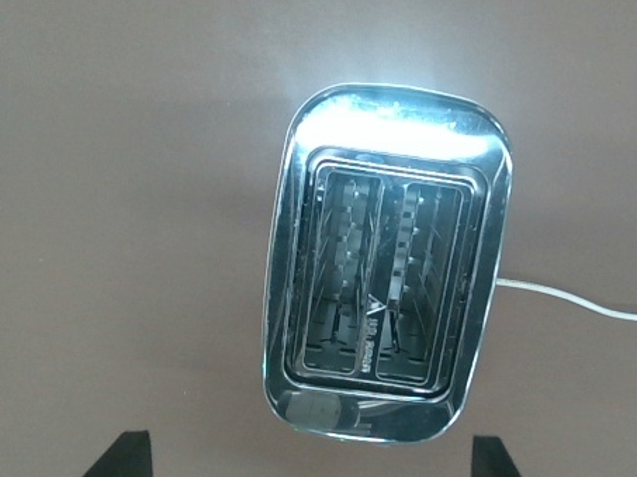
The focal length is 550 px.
Q: To get my fingers lined up with the toaster, which way and how far do I move sideways? Roughly is fine.
A: right by 0.03 metres
Q: How much farther forward along the tool axis is the toaster than the fingertips? Roughly is fine.
A: ~0.21 metres
